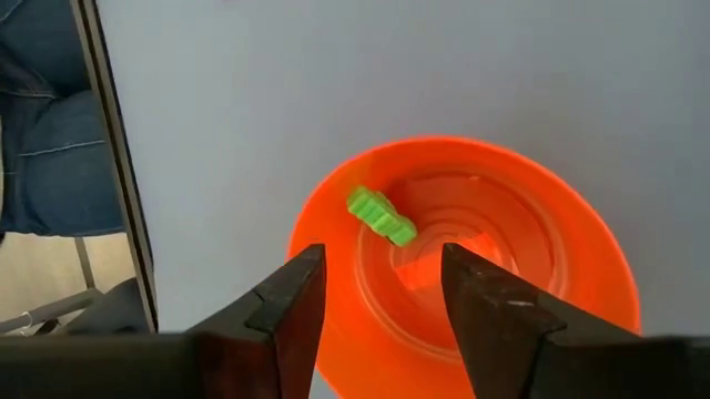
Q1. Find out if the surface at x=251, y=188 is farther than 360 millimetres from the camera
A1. no

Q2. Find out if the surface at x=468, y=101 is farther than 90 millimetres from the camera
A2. yes

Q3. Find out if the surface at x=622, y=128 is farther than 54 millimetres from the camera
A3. yes

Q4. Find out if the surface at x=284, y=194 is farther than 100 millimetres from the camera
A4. yes

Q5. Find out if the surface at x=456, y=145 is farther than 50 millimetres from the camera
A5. yes

